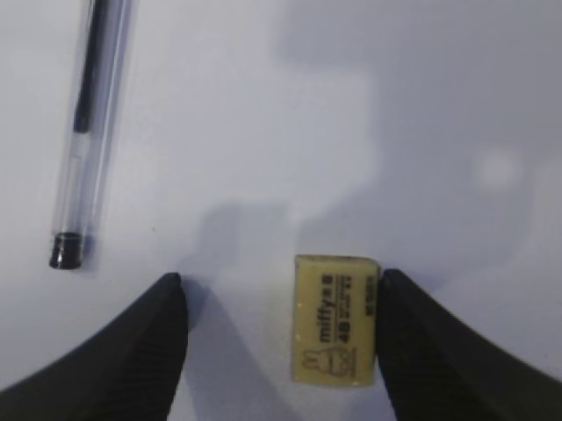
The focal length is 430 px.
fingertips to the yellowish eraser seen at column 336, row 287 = 0.017 m.
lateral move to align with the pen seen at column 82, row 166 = 0.056 m to the left.
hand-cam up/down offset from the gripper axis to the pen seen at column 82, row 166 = 0.029 m up.
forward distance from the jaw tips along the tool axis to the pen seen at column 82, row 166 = 0.019 m.
